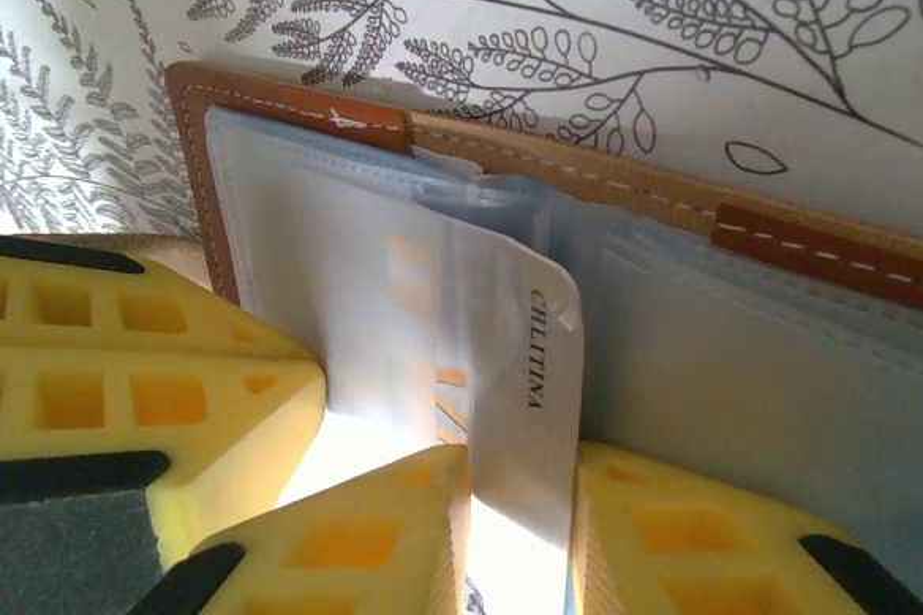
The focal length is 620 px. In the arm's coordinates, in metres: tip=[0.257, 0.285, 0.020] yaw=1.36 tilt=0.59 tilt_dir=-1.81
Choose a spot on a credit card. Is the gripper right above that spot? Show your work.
Credit card: pixel (523, 457)
Where the gripper would land: (518, 470)
Offset right in the image: about 0.003 m
Offset up in the image: about 0.006 m
Image right, in the arm's axes = (cos(yaw), sin(yaw)) = (cos(1.36), sin(1.36)) = (0.209, 0.978)
Image up, in the arm's axes = (-sin(yaw), cos(yaw)) = (-0.978, 0.209)
Move = offset right * image right + offset up * image up = 0.003 * (0.209, 0.978) + 0.006 * (-0.978, 0.209) = (-0.005, 0.004) m
Goal = tip + move = (0.257, 0.285) + (-0.005, 0.004) = (0.252, 0.289) m
Distance to move = sqrt((-0.005)^2 + 0.004^2) = 0.006 m
Lined up (within 0.02 m)? 0.006 < 0.02, so yes
